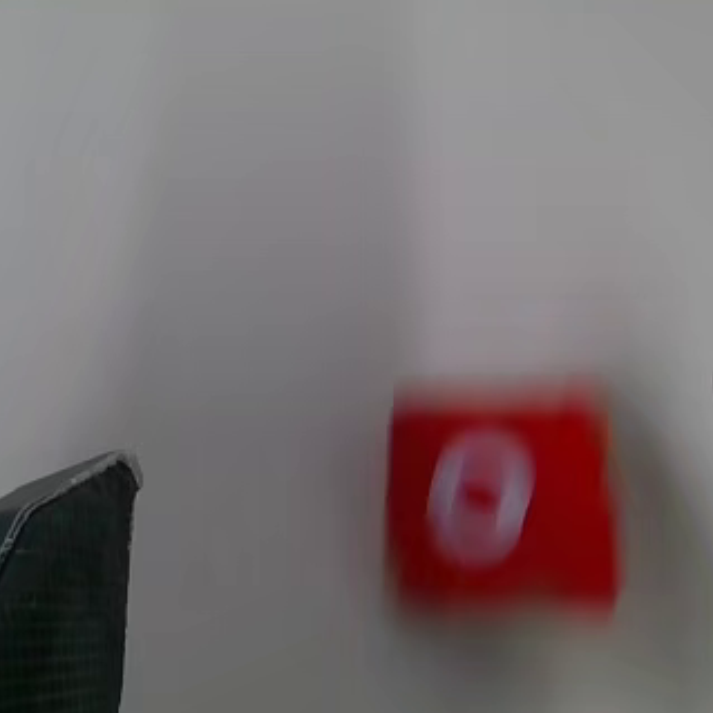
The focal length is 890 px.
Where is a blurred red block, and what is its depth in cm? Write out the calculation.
Position in the image: (501, 497)
Edges: (390, 499), (611, 499)
Apparent size = 611 − 390 = 221 px
Actual size ≈ 2.8 cm
Depth = focal length × actual size / apparent size = 890 × 2.8 / 221 = 11.3 cm
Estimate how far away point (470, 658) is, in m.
0.110
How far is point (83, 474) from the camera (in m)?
0.092
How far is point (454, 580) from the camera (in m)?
0.108
